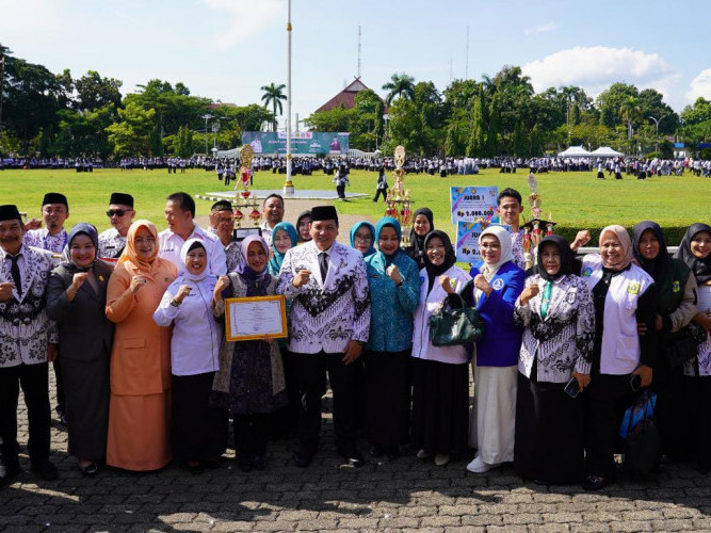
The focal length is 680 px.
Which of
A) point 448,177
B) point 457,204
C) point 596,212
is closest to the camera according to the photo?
point 457,204

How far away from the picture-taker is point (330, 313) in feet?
16.2

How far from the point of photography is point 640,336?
460 centimetres

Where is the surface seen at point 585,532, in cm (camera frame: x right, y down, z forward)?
(137, 158, 406)

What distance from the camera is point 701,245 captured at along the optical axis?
497 cm

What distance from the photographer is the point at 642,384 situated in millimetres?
4649

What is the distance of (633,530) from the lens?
4.08 meters

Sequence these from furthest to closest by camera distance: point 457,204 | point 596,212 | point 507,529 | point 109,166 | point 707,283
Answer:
point 109,166 → point 596,212 → point 457,204 → point 707,283 → point 507,529

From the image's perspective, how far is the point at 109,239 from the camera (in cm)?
609

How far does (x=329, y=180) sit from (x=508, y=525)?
4068 centimetres

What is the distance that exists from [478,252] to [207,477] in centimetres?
431

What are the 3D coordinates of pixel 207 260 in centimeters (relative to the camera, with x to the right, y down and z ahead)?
(-107, -4, 489)

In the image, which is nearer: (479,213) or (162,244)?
(162,244)

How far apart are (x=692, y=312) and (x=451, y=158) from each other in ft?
186

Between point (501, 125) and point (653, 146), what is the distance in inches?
853

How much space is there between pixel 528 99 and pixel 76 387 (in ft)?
234

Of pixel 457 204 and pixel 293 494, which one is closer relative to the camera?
pixel 293 494

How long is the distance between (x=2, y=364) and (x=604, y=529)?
4032 millimetres

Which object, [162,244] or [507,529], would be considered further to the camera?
[162,244]

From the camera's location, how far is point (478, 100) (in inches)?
2412

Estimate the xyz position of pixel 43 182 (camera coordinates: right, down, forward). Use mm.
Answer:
(-17569, -4707, 38135)

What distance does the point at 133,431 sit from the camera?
15.8 ft

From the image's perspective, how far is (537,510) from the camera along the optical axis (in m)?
4.34
